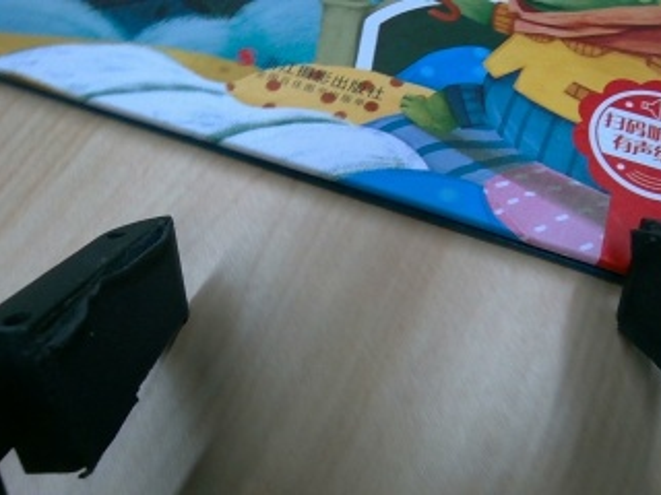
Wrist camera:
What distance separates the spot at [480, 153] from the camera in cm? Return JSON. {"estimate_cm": 10.8}
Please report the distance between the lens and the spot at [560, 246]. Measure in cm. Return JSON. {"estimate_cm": 9.7}
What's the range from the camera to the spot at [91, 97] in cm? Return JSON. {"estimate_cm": 12.2}
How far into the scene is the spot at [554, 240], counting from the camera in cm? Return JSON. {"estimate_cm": 9.8}
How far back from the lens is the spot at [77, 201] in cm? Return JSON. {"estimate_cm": 11.2}
